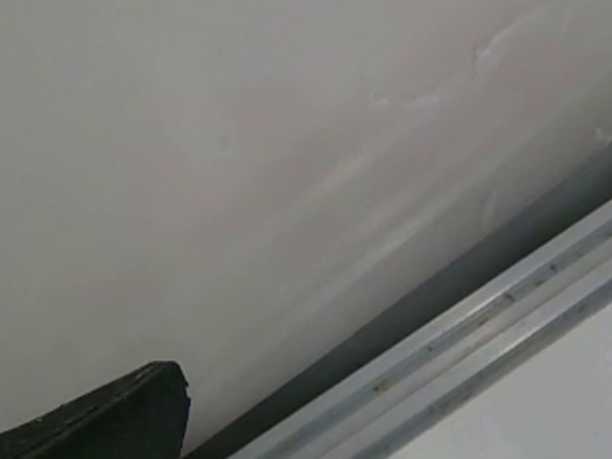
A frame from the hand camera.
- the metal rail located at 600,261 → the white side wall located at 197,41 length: 24 cm.
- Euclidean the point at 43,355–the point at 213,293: 7 cm.
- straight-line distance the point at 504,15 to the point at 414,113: 5 cm.
